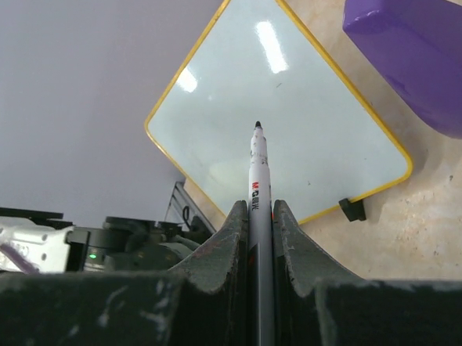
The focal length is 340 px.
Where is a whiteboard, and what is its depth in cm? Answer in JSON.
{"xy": [258, 73], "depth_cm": 39.6}
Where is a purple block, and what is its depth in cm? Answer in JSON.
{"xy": [452, 52], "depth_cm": 25.3}
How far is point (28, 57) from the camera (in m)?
0.774
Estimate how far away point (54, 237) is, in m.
0.346
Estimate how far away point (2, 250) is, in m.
0.373
